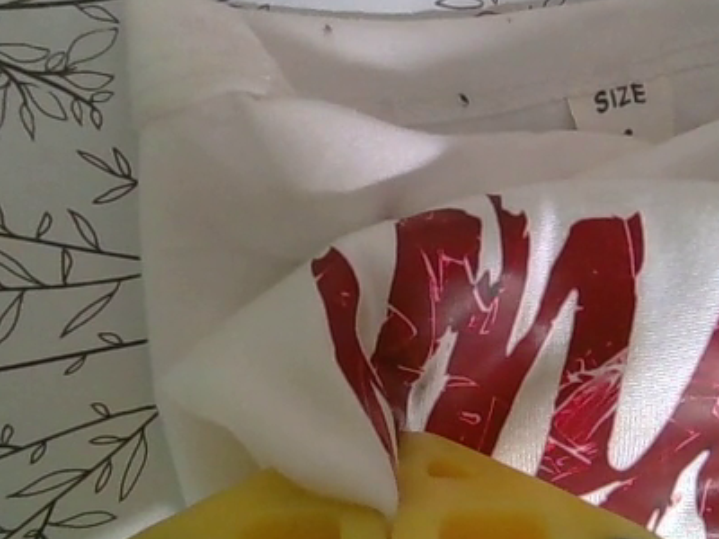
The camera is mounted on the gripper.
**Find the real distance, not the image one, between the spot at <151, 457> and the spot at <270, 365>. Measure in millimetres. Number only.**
32

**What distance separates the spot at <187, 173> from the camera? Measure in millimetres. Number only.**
89

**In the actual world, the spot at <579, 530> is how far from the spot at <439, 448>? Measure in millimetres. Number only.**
22

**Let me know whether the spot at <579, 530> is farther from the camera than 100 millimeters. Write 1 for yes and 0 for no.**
0

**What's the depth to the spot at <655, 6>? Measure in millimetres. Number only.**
124

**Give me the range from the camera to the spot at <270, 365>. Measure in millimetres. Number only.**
77

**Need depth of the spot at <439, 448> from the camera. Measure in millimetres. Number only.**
87

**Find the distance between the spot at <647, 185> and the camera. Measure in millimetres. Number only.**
95

